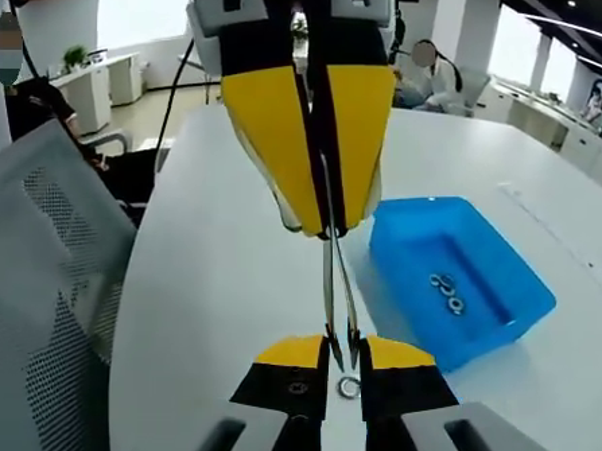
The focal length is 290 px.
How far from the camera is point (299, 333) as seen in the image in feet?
0.693

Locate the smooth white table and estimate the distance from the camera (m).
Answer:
(222, 284), 0.244 m

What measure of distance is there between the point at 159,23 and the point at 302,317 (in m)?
4.673

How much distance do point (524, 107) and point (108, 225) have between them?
3.380 meters

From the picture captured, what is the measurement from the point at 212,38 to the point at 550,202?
1.986 ft

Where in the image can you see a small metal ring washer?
(349, 388)

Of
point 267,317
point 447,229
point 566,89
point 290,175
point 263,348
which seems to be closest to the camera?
point 290,175

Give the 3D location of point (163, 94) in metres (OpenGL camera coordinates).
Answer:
(-2.135, 1.879, -3.605)

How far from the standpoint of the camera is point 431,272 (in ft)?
0.859

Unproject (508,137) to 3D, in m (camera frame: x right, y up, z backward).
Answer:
(0.668, 0.284, -0.718)

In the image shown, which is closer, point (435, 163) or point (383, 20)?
point (383, 20)

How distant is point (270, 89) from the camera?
6.9cm

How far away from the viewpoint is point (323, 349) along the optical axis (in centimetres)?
9.4

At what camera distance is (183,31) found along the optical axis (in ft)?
10.642

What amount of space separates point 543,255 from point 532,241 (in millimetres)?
29

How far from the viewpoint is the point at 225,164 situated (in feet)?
1.371

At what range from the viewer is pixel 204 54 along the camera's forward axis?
2.95 inches

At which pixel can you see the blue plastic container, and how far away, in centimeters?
(505,313), 21.4 centimeters

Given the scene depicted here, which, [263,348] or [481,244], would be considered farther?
[481,244]

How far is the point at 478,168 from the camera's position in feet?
1.576
